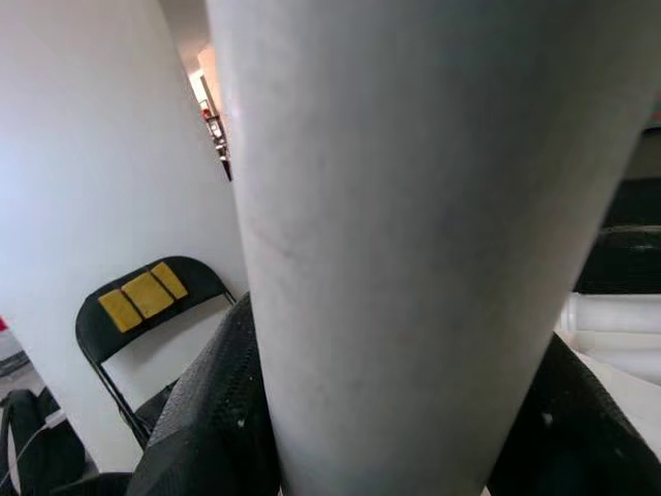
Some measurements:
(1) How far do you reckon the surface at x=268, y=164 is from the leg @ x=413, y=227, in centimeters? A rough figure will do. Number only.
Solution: 2
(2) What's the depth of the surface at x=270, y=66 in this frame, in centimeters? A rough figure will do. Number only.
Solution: 5
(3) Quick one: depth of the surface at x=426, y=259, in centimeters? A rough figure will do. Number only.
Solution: 5
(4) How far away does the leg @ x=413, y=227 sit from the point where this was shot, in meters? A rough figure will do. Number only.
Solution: 0.05
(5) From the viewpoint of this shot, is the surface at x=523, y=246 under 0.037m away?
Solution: No
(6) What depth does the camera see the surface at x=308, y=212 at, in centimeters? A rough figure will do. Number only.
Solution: 5
